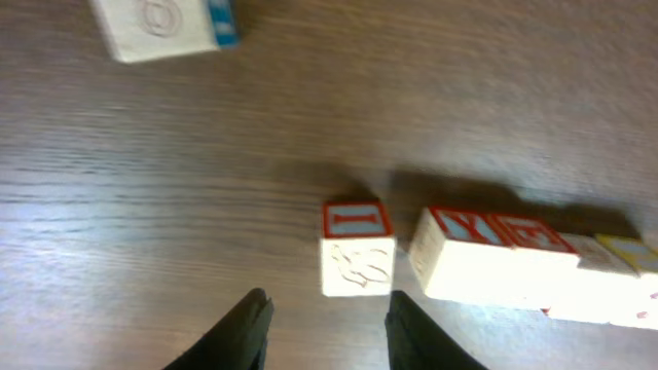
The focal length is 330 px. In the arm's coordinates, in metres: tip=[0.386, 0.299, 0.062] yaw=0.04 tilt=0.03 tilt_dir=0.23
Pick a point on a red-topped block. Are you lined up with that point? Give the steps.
Red-topped block: pixel (358, 247)
Spot straight below the gripper: (323, 218)
Error right in the picture: about 0.014 m
Error up in the picture: about -0.007 m
Picture right, in the arm's axes = (cos(yaw), sin(yaw)) = (cos(0.04), sin(0.04)) = (0.999, 0.040)
Picture up, in the arm's axes = (-sin(yaw), cos(yaw)) = (-0.040, 0.999)
Move = error right * picture right + error up * picture up = 0.014 * (0.999, 0.040) + (-0.007) * (-0.040, 0.999) = (0.014, -0.006) m
Goal = tip + move = (0.386, 0.299) + (0.014, -0.006) = (0.400, 0.293) m
Length of the move = sqrt(0.014^2 + (-0.006)^2) = 0.015 m
Lined up (within 0.02 m)? 0.015 < 0.02, so yes
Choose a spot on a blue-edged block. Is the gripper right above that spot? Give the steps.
Blue-edged block: pixel (165, 25)
Spot straight below the gripper: (323, 218)
Error right in the picture: about -0.046 m
Error up in the picture: about 0.074 m
Picture right, in the arm's axes = (cos(yaw), sin(yaw)) = (cos(0.04), sin(0.04)) = (0.999, 0.040)
Picture up, in the arm's axes = (-sin(yaw), cos(yaw)) = (-0.040, 0.999)
Move = error right * picture right + error up * picture up = -0.046 * (0.999, 0.040) + 0.074 * (-0.040, 0.999) = (-0.049, 0.072) m
Goal = tip + move = (0.386, 0.299) + (-0.049, 0.072) = (0.337, 0.371) m
Length of the move = sqrt((-0.049)^2 + 0.072^2) = 0.087 m
Lined up (within 0.02 m)? 0.087 >= 0.02, so no
